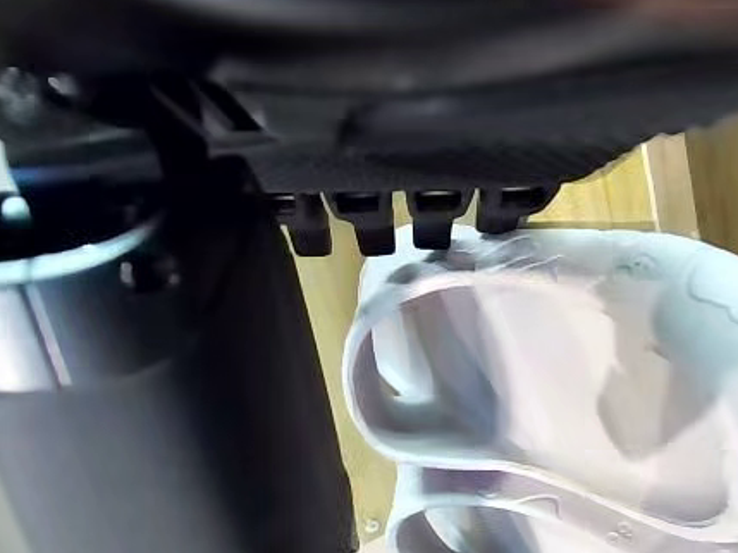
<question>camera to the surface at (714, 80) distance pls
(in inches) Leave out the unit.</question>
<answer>1.9</answer>
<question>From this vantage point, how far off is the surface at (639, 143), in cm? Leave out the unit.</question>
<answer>6.4</answer>
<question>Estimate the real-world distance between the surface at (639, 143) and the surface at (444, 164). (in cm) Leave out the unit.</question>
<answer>2.4</answer>
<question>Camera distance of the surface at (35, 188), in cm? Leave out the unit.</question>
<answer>5.5</answer>
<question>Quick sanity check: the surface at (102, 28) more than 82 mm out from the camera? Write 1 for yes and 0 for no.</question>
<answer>0</answer>
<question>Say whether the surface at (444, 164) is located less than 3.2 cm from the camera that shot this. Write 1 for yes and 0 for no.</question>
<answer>0</answer>
